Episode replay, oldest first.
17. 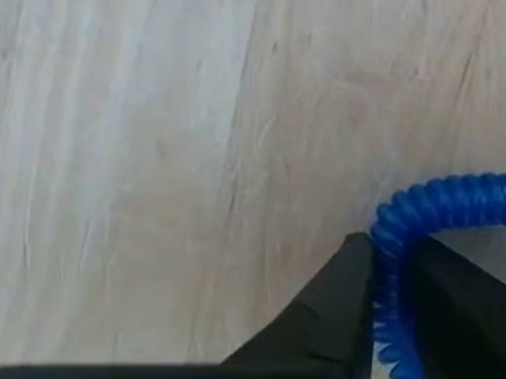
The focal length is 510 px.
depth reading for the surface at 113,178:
105 mm.
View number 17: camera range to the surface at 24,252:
109 mm.
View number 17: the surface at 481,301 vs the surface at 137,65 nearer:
The surface at 481,301.
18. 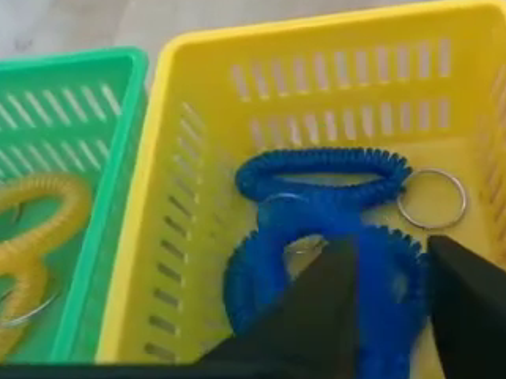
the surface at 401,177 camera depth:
177 mm.
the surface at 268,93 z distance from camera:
180 mm.
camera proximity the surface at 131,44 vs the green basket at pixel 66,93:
The green basket at pixel 66,93.
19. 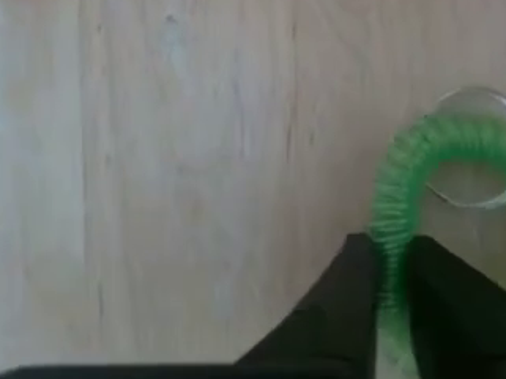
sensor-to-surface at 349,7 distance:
93 mm.
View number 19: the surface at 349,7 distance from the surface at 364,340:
61 mm.
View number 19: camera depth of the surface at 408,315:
94 mm.
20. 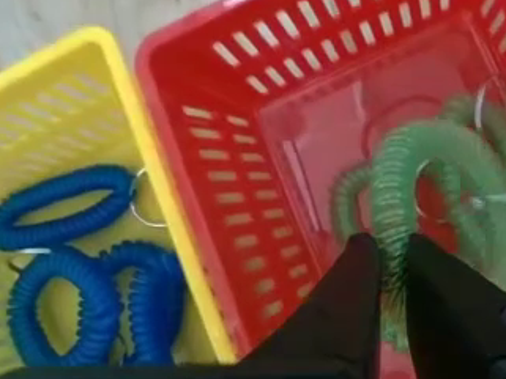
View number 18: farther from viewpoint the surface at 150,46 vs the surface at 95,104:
The surface at 150,46.
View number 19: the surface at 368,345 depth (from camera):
63 mm.
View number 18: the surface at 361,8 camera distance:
240 mm.
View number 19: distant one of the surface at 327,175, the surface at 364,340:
The surface at 327,175.
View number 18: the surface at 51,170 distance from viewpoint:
219 mm.
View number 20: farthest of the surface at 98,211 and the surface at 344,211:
The surface at 98,211.
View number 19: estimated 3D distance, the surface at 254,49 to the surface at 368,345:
59 mm.
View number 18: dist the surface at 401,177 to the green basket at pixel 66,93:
121 mm.
